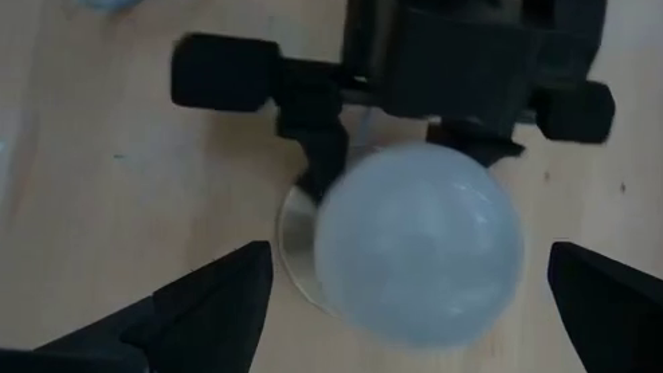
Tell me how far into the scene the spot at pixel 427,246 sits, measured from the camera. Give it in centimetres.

15.1cm

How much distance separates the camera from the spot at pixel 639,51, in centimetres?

32.3cm

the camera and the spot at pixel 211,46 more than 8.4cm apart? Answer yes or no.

yes

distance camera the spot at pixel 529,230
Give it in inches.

11.3in

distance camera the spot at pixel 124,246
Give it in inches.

9.0in

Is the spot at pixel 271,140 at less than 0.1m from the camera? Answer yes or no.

no

